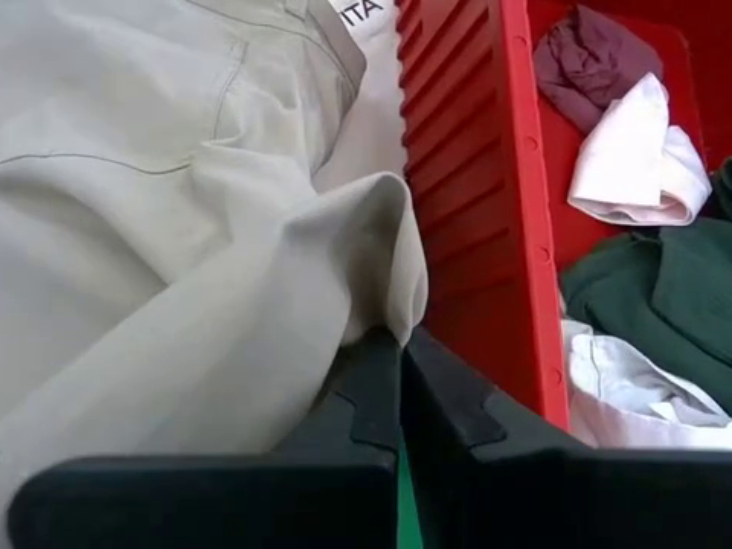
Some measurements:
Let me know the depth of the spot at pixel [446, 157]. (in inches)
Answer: Somewhere near 15.9 in.
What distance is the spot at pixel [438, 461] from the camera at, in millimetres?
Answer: About 71 mm from the camera.
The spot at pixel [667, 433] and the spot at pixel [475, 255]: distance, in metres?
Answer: Roughly 0.170 m in a straight line.
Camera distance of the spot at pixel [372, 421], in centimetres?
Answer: Somewhere near 6.6 cm.
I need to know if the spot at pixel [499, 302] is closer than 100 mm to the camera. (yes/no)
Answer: no
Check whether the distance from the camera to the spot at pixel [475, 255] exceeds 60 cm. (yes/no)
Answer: no
